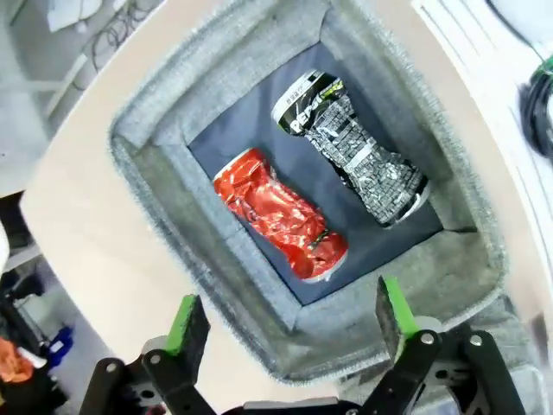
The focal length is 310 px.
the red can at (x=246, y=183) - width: 0.044 m
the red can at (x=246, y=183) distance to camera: 0.247 m
